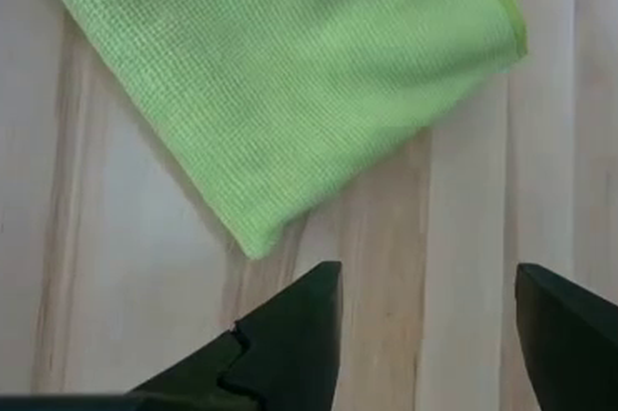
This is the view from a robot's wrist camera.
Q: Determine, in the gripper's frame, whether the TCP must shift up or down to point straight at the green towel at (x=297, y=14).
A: It's up in the gripper's frame.
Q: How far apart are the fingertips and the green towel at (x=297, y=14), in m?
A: Distance is 0.137 m.
